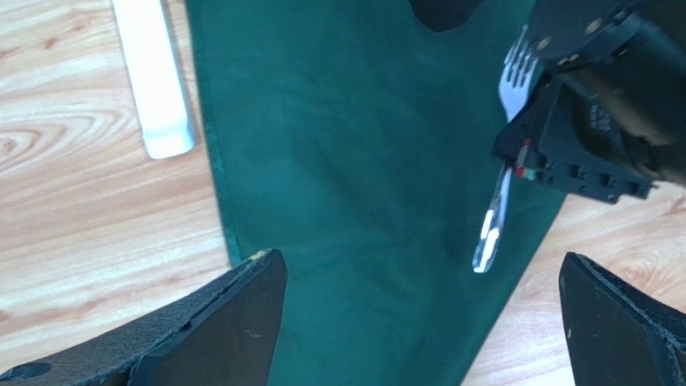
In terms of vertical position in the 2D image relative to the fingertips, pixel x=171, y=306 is further down.
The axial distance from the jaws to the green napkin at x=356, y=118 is 231 millimeters.
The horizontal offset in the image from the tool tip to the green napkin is 52 millimeters to the left.
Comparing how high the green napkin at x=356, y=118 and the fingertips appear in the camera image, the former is higher.
